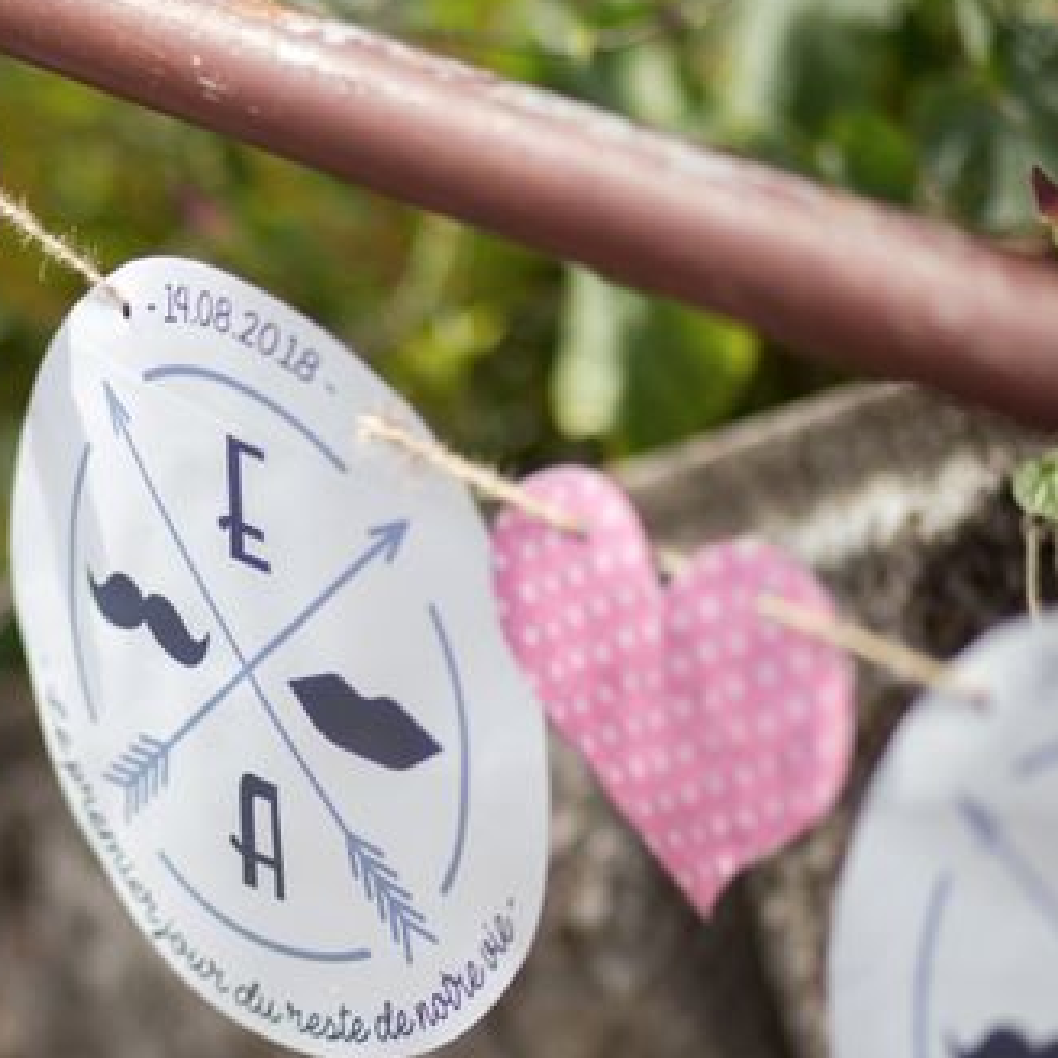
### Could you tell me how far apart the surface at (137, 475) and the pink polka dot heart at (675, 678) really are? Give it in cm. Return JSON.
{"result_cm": 7.9}

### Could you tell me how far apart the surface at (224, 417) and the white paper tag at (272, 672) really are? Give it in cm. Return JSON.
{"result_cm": 3.2}

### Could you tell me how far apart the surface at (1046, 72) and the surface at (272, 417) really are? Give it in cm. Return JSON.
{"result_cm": 20.6}

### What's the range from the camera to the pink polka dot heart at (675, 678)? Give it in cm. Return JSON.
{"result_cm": 46.9}

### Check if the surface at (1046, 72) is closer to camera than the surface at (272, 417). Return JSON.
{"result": false}

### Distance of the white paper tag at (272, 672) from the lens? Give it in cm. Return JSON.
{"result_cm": 50.8}

